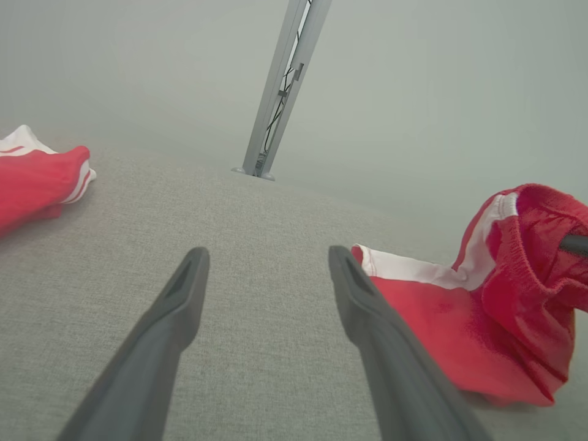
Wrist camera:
The estimated depth of the surface at (291, 297) from the camera is 26.3 cm.
The estimated depth of the surface at (125, 385) from the camera is 6.0 cm.
The estimated depth of the surface at (13, 375) from the camera is 14.9 cm.
The estimated depth of the surface at (535, 56) from the camera is 65.4 cm.
The estimated depth of the surface at (486, 30) from the camera is 61.7 cm.
The estimated depth of the surface at (66, 313) from the camera is 18.3 cm.
Straight-line distance, the surface at (291, 297) to the surface at (486, 30): 69.5 cm.
